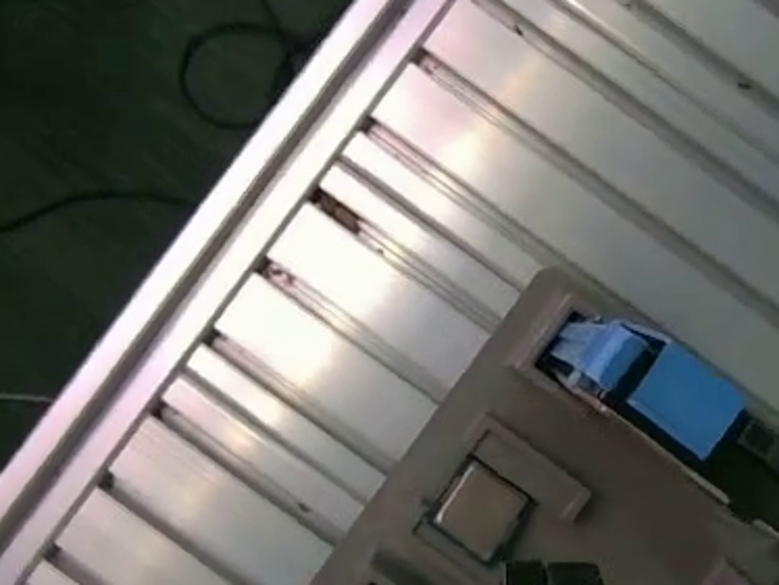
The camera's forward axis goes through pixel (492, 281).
Operator: If the camera's axes are x right, y forward, z up, what are the coordinates of the disk relative to the camera, in inches?
Robot: [1.8, 8.6, -1.1]
Operator: Estimate the camera-relative 3D coordinates of the chip. Units: inches. Axes: x right, y forward, z up.
Robot: [-0.2, 14.1, -3.8]
